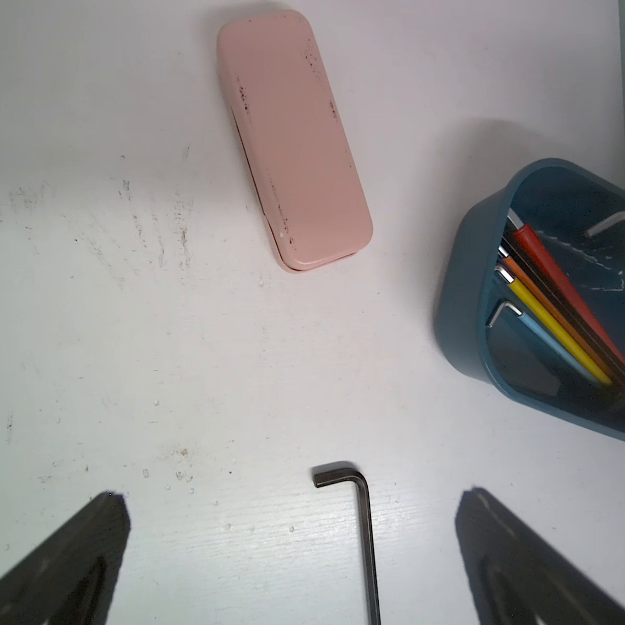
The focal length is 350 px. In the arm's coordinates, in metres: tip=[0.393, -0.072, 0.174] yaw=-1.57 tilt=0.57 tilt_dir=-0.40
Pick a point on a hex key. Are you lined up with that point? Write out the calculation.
Hex key: at (344, 474)
Where the gripper would land: (240, 394)
Gap right in the image: about 0.078 m
Gap up in the image: about -0.059 m
Image right, in the arm's axes = (cos(yaw), sin(yaw)) = (cos(-1.57), sin(-1.57)) = (0.001, -1.000)
Image up, in the arm's axes = (-sin(yaw), cos(yaw)) = (1.000, 0.001)
Move = gap right * image right + gap up * image up = 0.078 * (0.001, -1.000) + (-0.059) * (1.000, 0.001) = (-0.059, -0.078) m
Target = tip + move = (0.393, -0.072) + (-0.059, -0.078) = (0.334, -0.150) m
Distance to move = sqrt((-0.059)^2 + (-0.078)^2) = 0.098 m
Lined up (within 0.02 m)? 0.098 >= 0.02, so no
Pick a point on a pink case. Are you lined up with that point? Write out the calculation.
Pink case: at (274, 81)
Where the gripper would land: (240, 394)
Gap right in the image: about 0.020 m
Gap up in the image: about 0.202 m
Image right, in the arm's axes = (cos(yaw), sin(yaw)) = (cos(-1.57), sin(-1.57)) = (0.001, -1.000)
Image up, in the arm's axes = (-sin(yaw), cos(yaw)) = (1.000, 0.001)
Move = gap right * image right + gap up * image up = 0.020 * (0.001, -1.000) + 0.202 * (1.000, 0.001) = (0.202, -0.020) m
Target = tip + move = (0.393, -0.072) + (0.202, -0.020) = (0.595, -0.092) m
Distance to move = sqrt(0.202^2 + (-0.020)^2) = 0.203 m
Lined up (within 0.02 m)? 0.203 >= 0.02, so no
